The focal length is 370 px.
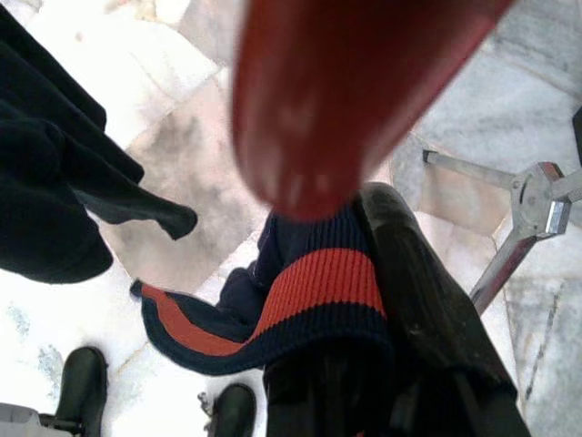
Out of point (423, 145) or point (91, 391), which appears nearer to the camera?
point (91, 391)

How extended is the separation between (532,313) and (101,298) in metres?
0.81

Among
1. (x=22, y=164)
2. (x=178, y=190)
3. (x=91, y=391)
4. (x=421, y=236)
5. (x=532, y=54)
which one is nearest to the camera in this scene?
(x=421, y=236)

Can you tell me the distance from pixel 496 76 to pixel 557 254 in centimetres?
42.0

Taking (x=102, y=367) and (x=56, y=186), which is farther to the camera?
(x=102, y=367)

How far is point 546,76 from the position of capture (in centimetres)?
86.2

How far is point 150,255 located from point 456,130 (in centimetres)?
68.3

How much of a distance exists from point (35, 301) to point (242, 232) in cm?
38.3

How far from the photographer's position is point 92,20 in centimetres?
83.5

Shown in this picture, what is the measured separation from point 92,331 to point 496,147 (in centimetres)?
87.9

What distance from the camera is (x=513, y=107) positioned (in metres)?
0.83

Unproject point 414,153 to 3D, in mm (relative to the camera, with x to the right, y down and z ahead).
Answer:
(259, -128, 782)

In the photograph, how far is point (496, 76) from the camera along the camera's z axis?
0.85 m

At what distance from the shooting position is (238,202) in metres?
0.72

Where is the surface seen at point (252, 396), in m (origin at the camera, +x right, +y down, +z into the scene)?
(-0.066, 0.305, 0.619)

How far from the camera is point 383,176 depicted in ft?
2.50

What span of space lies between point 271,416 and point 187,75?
840 millimetres

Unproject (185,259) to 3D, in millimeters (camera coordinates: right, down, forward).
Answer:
(-197, 83, 688)

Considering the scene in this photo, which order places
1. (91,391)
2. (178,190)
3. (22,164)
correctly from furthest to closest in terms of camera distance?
1. (178,190)
2. (91,391)
3. (22,164)

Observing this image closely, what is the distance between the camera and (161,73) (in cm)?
80.3

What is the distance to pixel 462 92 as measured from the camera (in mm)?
835

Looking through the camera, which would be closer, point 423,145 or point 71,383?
point 71,383

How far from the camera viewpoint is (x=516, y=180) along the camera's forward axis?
0.46 m
